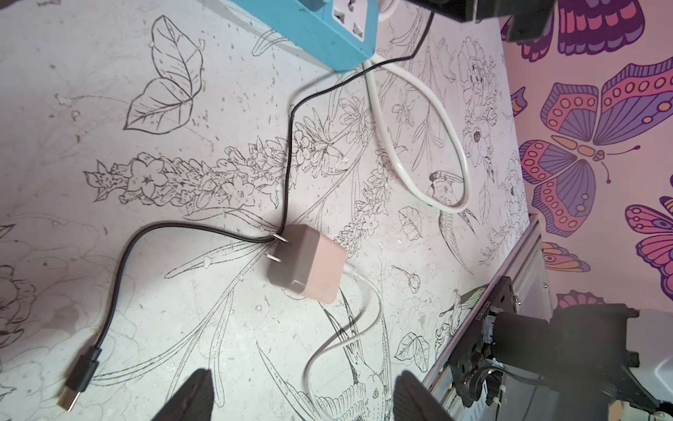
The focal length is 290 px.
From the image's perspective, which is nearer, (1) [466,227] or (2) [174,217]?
(2) [174,217]

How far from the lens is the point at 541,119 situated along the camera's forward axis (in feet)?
1.867

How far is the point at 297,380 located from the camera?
0.671 ft

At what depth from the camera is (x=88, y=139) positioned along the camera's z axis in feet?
0.420

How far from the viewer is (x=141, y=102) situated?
0.146 meters

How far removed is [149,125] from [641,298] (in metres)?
0.796

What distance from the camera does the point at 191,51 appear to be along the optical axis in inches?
6.52

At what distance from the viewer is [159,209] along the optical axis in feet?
0.485

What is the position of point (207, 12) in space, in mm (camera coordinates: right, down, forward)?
(-80, -114, 175)

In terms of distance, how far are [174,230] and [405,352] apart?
25.1cm

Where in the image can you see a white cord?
(389, 147)

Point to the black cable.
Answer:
(122,274)

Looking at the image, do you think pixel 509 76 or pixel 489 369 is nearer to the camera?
pixel 489 369

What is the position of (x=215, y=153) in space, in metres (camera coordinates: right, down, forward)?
(-0.076, -0.033, 0.172)

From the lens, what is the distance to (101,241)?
0.423 feet

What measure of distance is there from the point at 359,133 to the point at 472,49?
11.58 inches

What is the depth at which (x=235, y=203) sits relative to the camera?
7.05 inches

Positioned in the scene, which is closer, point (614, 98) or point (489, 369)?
point (489, 369)

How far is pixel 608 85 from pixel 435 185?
14.54 inches
